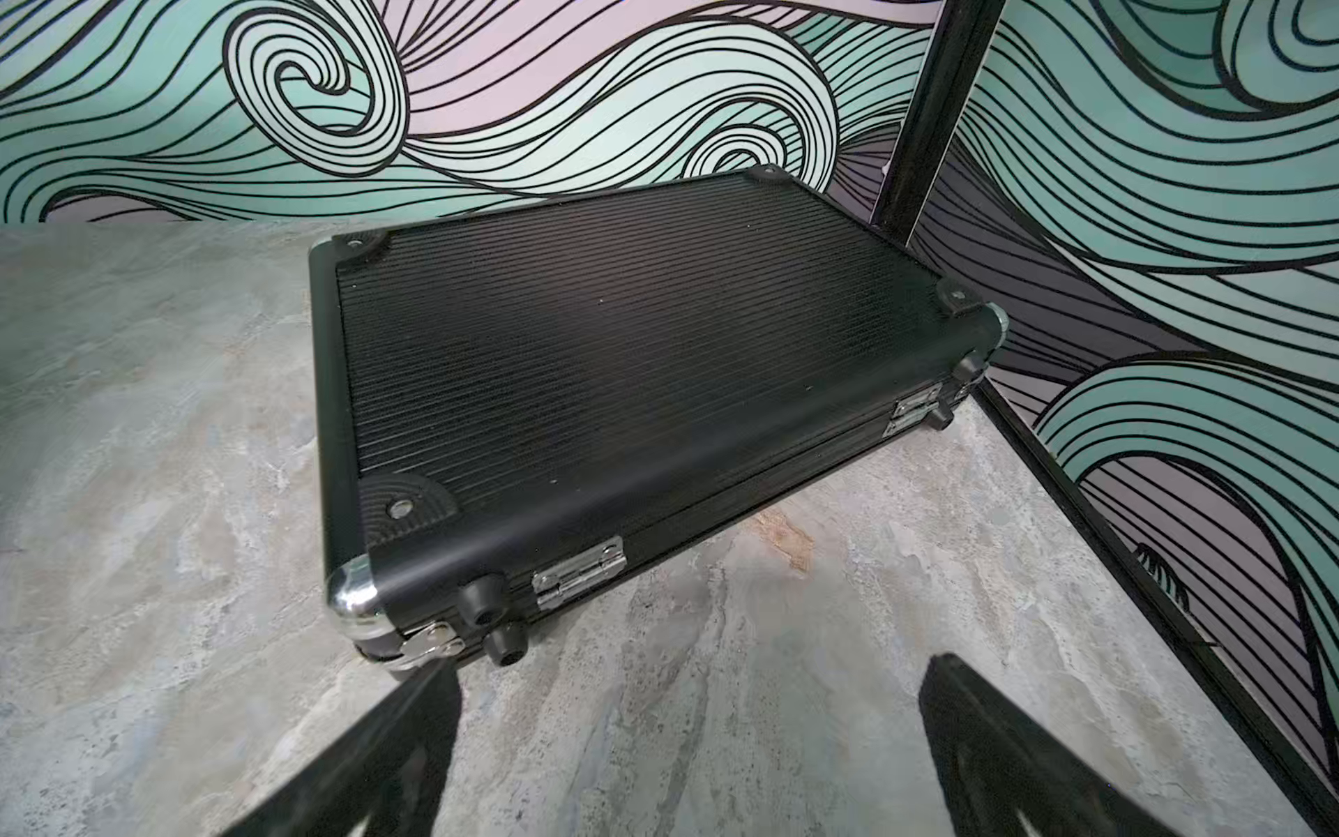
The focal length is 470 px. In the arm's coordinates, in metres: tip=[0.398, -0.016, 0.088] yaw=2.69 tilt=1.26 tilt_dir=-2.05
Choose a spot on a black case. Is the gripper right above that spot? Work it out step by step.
Black case: at (597, 370)
Where the gripper would land: (660, 777)
Offset right in the image ≈ -0.035 m
Offset up in the image ≈ 0.115 m
Image right, in the arm's axes = (cos(yaw), sin(yaw)) = (cos(2.69), sin(2.69)) = (-0.900, 0.436)
Image up, in the arm's axes = (-sin(yaw), cos(yaw)) = (-0.436, -0.900)
Move = offset right × image right + offset up × image up = -0.035 × (-0.900, 0.436) + 0.115 × (-0.436, -0.900) = (-0.019, -0.119) m
Goal = tip + move = (0.398, -0.016) + (-0.019, -0.119) = (0.379, -0.135) m
Length of the move = √((-0.019)² + (-0.119)²) = 0.121 m
Lined up (within 0.02 m)? 0.121 ≥ 0.02, so no
